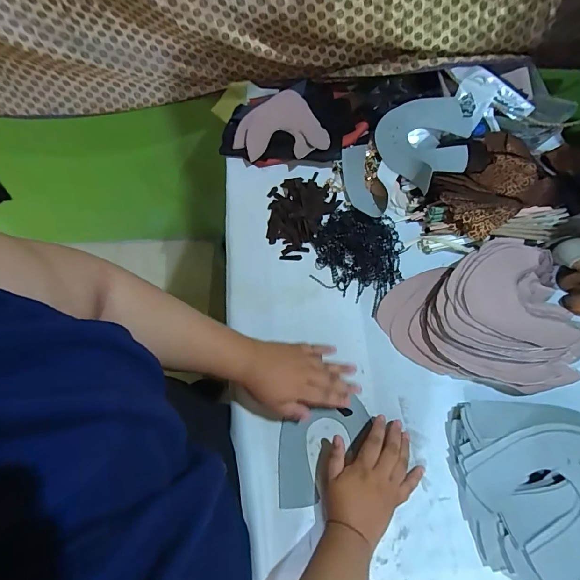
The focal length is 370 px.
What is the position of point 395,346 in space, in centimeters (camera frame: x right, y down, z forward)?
(17.0, 8.6, 60.9)

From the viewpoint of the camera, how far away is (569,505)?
0.494 metres

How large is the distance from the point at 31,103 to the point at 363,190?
0.820m

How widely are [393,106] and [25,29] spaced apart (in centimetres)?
74.6

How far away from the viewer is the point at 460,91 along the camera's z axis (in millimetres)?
694

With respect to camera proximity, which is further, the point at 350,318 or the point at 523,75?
the point at 523,75

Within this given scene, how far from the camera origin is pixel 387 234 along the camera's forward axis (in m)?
0.659

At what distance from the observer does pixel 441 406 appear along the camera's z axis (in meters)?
0.575

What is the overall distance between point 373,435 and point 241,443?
0.615 feet

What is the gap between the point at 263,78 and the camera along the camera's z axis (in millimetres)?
811

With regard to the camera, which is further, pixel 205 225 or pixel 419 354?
pixel 205 225

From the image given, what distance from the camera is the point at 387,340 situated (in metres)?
0.612

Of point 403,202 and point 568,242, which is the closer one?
point 568,242

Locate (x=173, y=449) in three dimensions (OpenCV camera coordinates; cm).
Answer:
(-8.7, 11.6, 28.9)

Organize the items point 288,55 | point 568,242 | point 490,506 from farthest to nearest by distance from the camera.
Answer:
point 288,55 → point 568,242 → point 490,506

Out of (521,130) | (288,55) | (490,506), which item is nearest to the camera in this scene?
(490,506)

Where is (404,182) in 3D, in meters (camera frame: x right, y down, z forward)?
(0.220, -0.209, 0.688)

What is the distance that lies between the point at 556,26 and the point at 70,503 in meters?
0.987

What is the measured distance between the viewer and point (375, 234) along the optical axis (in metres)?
0.650

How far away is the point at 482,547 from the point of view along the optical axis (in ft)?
1.692

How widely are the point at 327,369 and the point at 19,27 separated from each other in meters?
0.872

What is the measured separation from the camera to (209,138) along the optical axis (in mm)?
982

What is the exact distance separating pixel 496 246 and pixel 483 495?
0.363 metres
